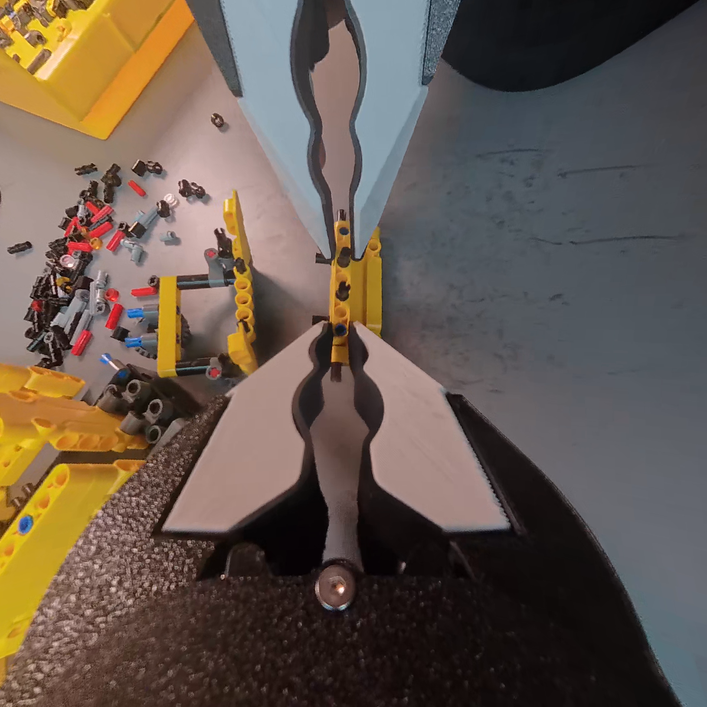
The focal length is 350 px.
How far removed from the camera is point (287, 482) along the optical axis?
0.07 metres

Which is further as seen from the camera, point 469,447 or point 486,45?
point 486,45

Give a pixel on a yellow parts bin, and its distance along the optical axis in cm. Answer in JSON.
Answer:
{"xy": [64, 62], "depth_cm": 21.7}

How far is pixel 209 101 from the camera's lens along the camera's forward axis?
0.827 feet

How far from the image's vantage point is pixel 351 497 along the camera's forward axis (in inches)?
5.85

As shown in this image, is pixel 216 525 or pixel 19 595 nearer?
pixel 216 525

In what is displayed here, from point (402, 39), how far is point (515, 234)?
3.63 inches

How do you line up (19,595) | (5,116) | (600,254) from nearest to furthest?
(19,595)
(600,254)
(5,116)

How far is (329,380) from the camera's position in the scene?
168mm

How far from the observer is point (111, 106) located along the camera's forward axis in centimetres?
25.8

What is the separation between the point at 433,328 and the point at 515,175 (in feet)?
0.29

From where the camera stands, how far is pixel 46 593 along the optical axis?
110 mm

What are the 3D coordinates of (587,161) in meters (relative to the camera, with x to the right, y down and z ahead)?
(0.109, -0.090, 0.170)

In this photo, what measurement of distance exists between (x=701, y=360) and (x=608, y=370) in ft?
0.10

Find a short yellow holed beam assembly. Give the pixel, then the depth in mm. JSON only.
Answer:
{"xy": [342, 305], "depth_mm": 151}

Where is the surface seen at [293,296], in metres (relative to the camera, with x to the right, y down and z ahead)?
(-0.032, -0.030, 0.187)

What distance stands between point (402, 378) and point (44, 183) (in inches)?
13.23

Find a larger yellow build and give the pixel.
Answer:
(6,445)

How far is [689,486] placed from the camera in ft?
0.41

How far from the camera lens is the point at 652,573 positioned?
11.8 centimetres
